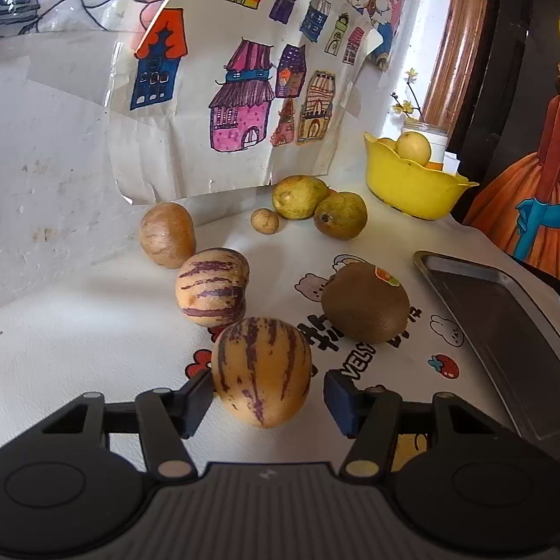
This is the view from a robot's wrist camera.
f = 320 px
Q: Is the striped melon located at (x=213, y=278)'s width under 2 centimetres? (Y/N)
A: N
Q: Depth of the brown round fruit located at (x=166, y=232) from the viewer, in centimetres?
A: 21.6 centimetres
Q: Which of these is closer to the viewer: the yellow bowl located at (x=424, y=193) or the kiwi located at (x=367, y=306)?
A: the kiwi
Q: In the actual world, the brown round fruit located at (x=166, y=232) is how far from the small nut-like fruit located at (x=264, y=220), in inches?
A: 4.8 inches
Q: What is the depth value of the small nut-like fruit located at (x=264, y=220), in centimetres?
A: 31.1 centimetres
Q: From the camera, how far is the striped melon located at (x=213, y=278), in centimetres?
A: 17.7 centimetres
